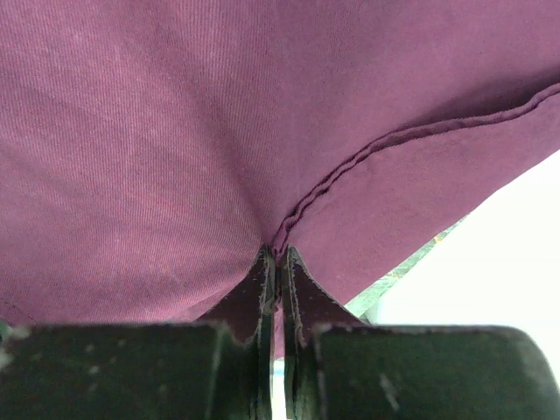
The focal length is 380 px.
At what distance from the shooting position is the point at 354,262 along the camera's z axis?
0.213 meters

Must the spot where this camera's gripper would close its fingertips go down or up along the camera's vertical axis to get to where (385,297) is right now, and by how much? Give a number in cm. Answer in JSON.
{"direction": "down", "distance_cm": 6.2}

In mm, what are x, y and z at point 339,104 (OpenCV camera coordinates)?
(24, -43, 154)

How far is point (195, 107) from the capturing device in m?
0.128

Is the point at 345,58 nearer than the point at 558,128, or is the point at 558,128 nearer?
the point at 345,58

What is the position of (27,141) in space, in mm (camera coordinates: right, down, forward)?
(-79, -22, 119)

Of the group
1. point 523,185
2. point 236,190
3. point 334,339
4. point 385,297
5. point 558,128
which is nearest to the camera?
point 334,339

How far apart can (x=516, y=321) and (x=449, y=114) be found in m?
0.169

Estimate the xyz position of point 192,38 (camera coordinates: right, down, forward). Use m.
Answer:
(-0.027, -0.052, 0.115)

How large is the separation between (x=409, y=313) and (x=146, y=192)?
0.858ft

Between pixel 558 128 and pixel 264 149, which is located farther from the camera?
pixel 558 128

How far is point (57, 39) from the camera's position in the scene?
0.104 meters

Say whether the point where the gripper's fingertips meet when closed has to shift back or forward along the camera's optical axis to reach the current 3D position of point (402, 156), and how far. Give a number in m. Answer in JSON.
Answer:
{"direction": "forward", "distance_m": 0.030}

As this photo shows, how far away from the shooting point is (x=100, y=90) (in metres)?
0.116

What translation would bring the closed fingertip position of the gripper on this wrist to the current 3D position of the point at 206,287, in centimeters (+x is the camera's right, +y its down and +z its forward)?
(-3.3, 1.8, 2.2)

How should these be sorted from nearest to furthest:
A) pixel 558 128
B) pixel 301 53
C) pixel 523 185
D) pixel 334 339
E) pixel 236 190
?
pixel 334 339 < pixel 301 53 < pixel 236 190 < pixel 558 128 < pixel 523 185

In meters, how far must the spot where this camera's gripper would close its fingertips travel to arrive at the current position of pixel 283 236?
0.024

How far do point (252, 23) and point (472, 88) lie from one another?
0.117 metres

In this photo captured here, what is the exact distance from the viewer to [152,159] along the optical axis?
133 millimetres

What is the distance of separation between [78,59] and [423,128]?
0.142m

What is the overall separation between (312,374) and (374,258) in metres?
0.188

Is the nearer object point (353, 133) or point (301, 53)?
point (301, 53)

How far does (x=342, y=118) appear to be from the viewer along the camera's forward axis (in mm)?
159

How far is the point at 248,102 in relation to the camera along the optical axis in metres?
0.134

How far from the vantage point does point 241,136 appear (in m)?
0.142

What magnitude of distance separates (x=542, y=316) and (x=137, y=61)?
0.933ft

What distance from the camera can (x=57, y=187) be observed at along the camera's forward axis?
132 mm
